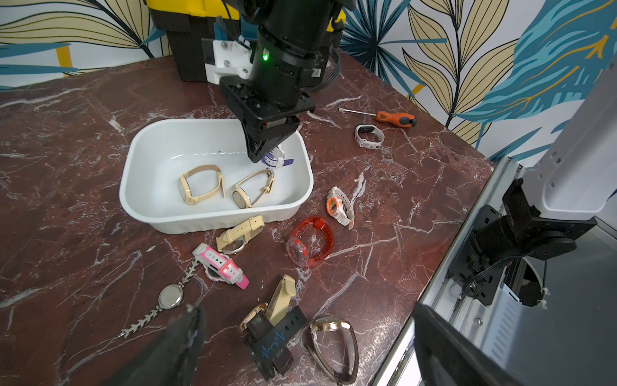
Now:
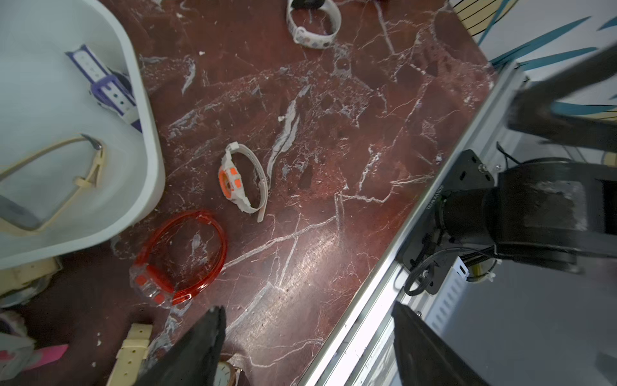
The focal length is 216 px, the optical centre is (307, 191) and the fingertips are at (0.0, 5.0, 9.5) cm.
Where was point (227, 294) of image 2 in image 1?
[331, 274]
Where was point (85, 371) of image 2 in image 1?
[255, 302]
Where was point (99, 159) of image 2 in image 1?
[271, 181]
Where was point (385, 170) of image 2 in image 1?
[426, 213]
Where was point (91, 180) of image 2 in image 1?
[268, 191]
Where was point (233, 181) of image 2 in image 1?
[338, 202]
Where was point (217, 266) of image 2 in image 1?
[325, 255]
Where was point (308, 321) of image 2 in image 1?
[386, 306]
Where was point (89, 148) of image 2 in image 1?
[266, 177]
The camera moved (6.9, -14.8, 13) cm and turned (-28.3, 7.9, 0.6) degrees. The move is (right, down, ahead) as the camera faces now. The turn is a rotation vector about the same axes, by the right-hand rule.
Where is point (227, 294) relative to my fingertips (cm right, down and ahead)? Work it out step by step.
In image 1: (331, 274)
Lens distortion: small
Without the rotation = (331, 274) rotated by (28.3, -7.9, -0.6) degrees = (300, 163)
Shift in y = 163 - 294 = -131 px
Pixels from centre = 163 - 191 = -28 px
Depth = (focal length * move down - pixels from centre * move ahead) / shift = (216 * (-14.8) - (-28) * 13) / (-131) = (-3196.8 - (-364)) / (-131) = -2832.8 / (-131) = 21.6 cm
Right of the camera: about -8.1 cm
Down from the camera: about 9.6 cm
Offset = (right, down, depth) - fingertips = (-8.1, 9.6, 21.6) - (0.0, 5.0, 9.5) = (-8.1, 4.6, 12.1) cm
Would the fingertips close on that exact spot? no
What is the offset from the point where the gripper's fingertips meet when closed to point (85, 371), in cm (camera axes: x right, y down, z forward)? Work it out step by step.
In image 1: (255, 302)
Lens distortion: small
Without the rotation = (255, 302) rotated by (28.3, -7.9, -0.6) degrees = (230, 189)
Shift in y = 189 - 371 = -182 px
Pixels from centre = 189 - 191 = -2 px
Depth = (focal length * move down - pixels from centre * move ahead) / shift = (216 * (-14.8) - (-2) * 13) / (-182) = (-3196.8 - (-26)) / (-182) = -3170.8 / (-182) = 17.4 cm
Right of the camera: about -18.0 cm
Down from the camera: about 13.6 cm
Offset = (right, down, depth) - fingertips = (-18.0, 13.6, 17.4) - (0.0, 5.0, 9.5) = (-18.0, 8.6, 7.9) cm
Would the fingertips close on that exact spot? no
